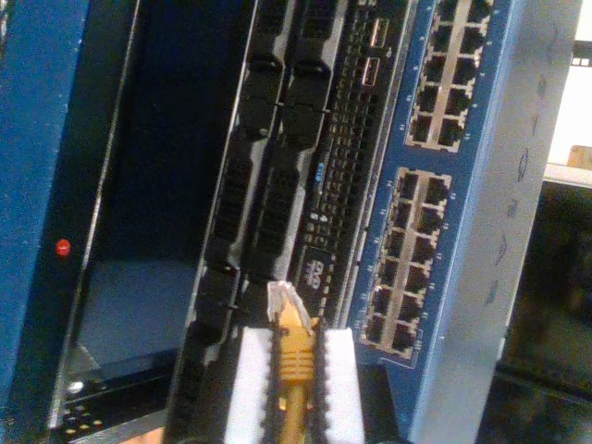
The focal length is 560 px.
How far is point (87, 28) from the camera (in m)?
0.354
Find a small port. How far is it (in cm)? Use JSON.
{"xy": [371, 71], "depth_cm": 27.5}
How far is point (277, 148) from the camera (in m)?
0.293
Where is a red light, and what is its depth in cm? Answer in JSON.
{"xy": [62, 247], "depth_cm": 36.4}
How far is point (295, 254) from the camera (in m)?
0.285
